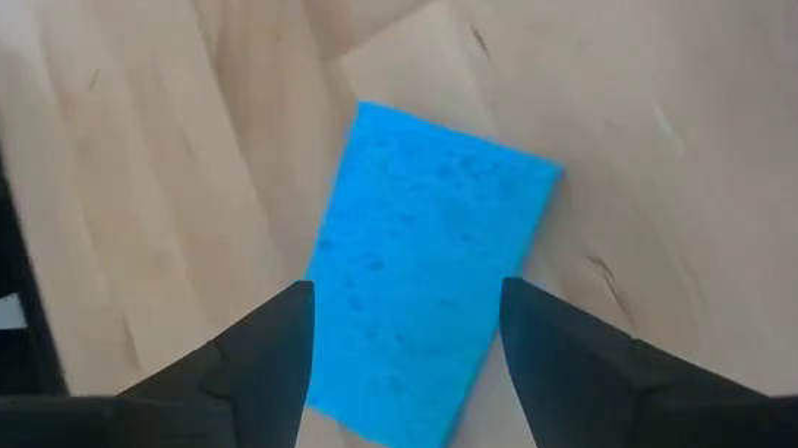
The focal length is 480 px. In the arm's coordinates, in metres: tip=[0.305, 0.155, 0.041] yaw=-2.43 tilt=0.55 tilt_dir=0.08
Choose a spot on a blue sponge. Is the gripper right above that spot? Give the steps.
Blue sponge: pixel (439, 195)
Going straight down, the gripper lands at: (453, 276)
Offset right in the image ≈ -0.004 m
Offset up in the image ≈ 0.025 m
Image right, in the arm's axes = (cos(yaw), sin(yaw)) = (cos(-2.43), sin(-2.43)) = (-0.757, -0.653)
Image up, in the arm's axes = (-sin(yaw), cos(yaw)) = (0.653, -0.757)
Move = offset right × image right + offset up × image up = -0.004 × (-0.757, -0.653) + 0.025 × (0.653, -0.757) = (0.019, -0.016) m
Target = tip + move = (0.305, 0.155) + (0.019, -0.016) = (0.324, 0.139) m
Distance to move = √(0.019² + (-0.016)²) = 0.025 m
Lined up (within 0.02 m)? 0.025 ≥ 0.02, so no
